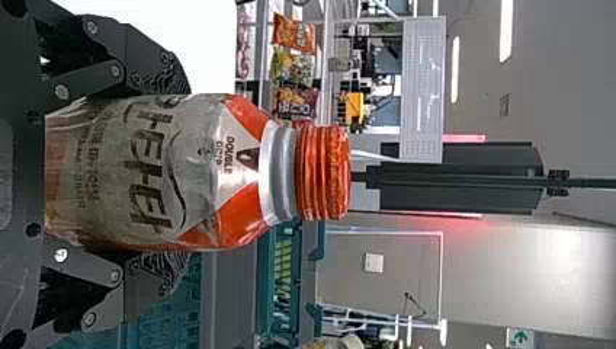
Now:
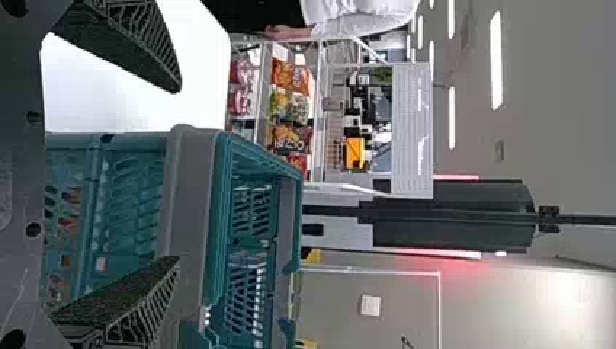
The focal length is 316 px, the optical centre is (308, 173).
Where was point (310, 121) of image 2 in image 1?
[315, 82]
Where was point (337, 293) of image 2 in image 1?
[342, 252]
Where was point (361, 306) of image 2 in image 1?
[364, 263]
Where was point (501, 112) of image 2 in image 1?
[509, 66]
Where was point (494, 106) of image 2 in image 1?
[502, 59]
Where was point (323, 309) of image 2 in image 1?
[328, 267]
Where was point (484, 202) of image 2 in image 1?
[494, 166]
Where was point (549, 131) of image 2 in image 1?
[559, 86]
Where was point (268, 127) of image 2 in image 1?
[272, 90]
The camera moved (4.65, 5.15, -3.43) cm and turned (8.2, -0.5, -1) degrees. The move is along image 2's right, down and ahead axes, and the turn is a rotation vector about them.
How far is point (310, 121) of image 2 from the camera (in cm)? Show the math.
Match in image 1: (315, 82)
Lens distortion: small
With the camera's turn undone = (315, 82) rotated by (-8.2, 0.5, 1) degrees = (319, 129)
Shift in x = 319 - 310 = 9 px, too small to triangulate
Estimated depth ≈ 168.2 cm
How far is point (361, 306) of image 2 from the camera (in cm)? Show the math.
Match in image 1: (364, 263)
Lens distortion: small
With the camera's turn undone = (364, 263) rotated by (-8.2, 0.5, 1) degrees = (368, 316)
Shift in y = 316 - 306 = 10 px
Pixels from centre = 316 - 173 = 143 px
Depth = (focal length * move down - pixels from centre * move ahead) / shift = (316 * 5.15 - 143 * (-3.43)) / 10 = (1627.4 - (-490.49)) / 10 = 2117.89 / 10 = 211.8 cm
